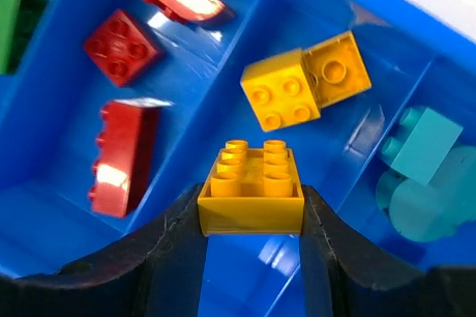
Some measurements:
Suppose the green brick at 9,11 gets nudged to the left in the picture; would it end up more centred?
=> No
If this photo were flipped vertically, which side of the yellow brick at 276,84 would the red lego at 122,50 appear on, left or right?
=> Left
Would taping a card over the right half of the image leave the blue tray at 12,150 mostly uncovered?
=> Yes
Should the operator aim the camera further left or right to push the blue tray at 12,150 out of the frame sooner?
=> Right
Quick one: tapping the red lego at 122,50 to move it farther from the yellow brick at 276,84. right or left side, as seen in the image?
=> Right
